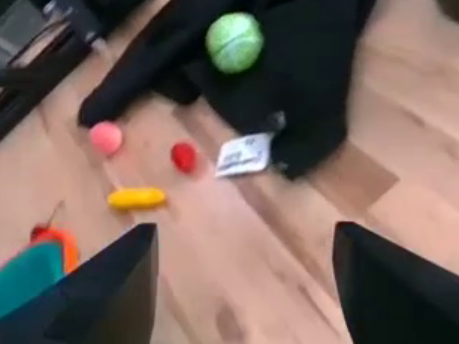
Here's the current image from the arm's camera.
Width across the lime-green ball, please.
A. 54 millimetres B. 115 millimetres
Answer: A.
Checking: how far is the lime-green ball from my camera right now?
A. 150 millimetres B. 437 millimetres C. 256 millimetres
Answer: B.
